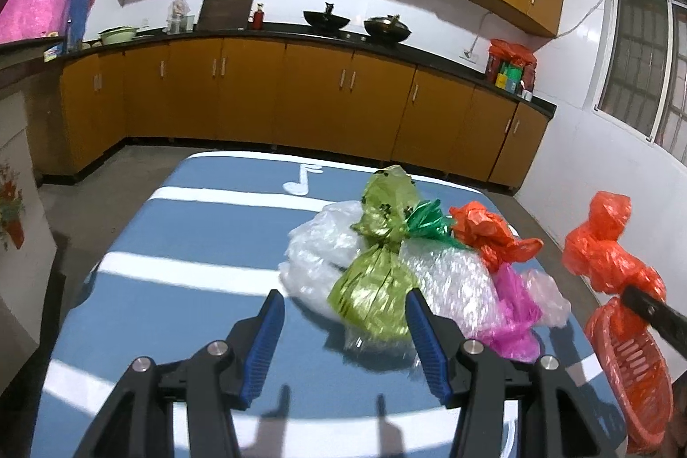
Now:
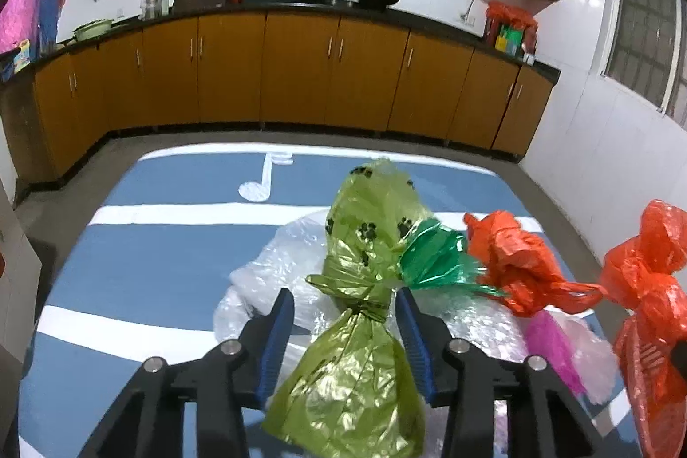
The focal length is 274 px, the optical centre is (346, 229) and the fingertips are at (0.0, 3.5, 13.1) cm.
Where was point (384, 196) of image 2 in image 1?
[396, 191]
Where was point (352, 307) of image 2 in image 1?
[379, 242]
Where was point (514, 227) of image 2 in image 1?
[480, 208]
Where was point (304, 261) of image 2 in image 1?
[344, 225]
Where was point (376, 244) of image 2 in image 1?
[390, 217]
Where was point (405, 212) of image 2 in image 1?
[409, 202]
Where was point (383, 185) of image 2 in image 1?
[395, 183]
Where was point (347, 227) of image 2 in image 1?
[373, 203]
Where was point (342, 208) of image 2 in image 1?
[370, 191]
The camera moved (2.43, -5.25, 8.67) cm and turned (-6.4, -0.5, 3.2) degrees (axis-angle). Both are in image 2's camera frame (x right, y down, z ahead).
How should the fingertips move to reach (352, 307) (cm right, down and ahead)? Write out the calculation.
Match in image 1: (379, 242)
Lens distortion: small
Without the rotation = (379, 242) rotated by (6.4, 0.5, -3.2) degrees = (381, 209)
Shift in y = 209 - 307 = -98 px
Pixels from centre = 209 - 229 = -20 px
Depth = (focal length · move down - pixels from centre · move ahead) / shift = (274 · (-5.25) - (-20) · 8.67) / (-98) = (-1438.5 - (-173.4)) / (-98) = -1265.1 / (-98) = 12.9 cm
Right of the camera = (x - centre x) · depth / focal length = (352 - 346) · 12.9 / 274 = 0.3 cm
Down from the camera = (y - centre y) · depth / focal length = (307 - 229) · 12.9 / 274 = 3.7 cm
From the fingertips = (right, down, depth) - fingertips = (0.3, 3.7, 12.9) - (0.0, 3.5, 13.1) = (0.3, 0.2, -0.2) cm
Between the fingers? yes
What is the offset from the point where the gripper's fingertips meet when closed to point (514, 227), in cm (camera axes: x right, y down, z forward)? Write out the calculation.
Match in image 1: (480, 208)
Lens distortion: too large to triangulate
Depth by eye ≈ 15.3 cm
Right of the camera ≈ 10.8 cm
Down from the camera ≈ -0.1 cm
From the fingertips = (right, down, depth) - fingertips = (10.8, -0.1, 15.3) - (0.0, 3.5, 13.1) = (10.8, -3.6, 2.2) cm
Between the fingers? no
